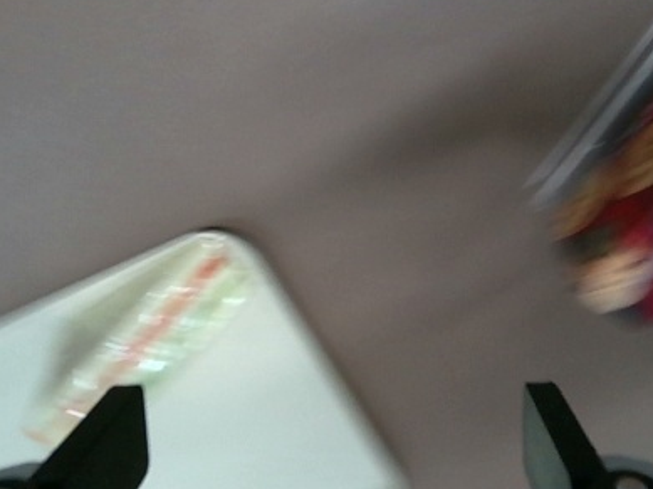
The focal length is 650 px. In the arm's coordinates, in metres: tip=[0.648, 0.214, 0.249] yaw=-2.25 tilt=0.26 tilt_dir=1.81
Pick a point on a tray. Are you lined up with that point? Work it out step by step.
Tray: at (259, 452)
Where the gripper would land: (434, 116)
Offset right in the image ≈ -0.132 m
Offset up in the image ≈ -0.267 m
Image right, in the arm's axes = (cos(yaw), sin(yaw)) = (cos(-2.25), sin(-2.25)) = (-0.628, -0.778)
Image up, in the arm's axes = (-sin(yaw), cos(yaw)) = (0.778, -0.628)
Move = offset right · image right + offset up · image up = -0.132 · (-0.628, -0.778) + (-0.267) · (0.778, -0.628) = (-0.125, 0.270) m
Target = tip + move = (0.648, 0.214) + (-0.125, 0.270) = (0.523, 0.484) m
Length of the move = √((-0.125)² + 0.270²) = 0.298 m
Lined up (within 0.02 m)? 0.298 ≥ 0.02, so no
